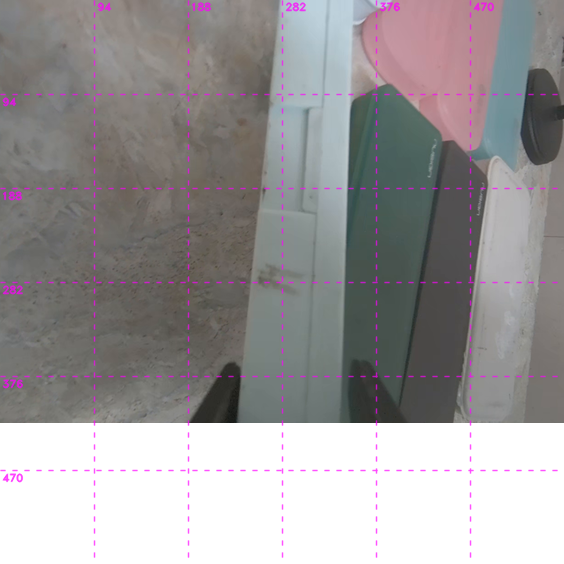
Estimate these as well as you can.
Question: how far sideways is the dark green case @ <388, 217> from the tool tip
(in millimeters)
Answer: 54 millimeters to the right, roughly.

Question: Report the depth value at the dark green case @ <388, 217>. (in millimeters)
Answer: 188 millimeters, roughly.

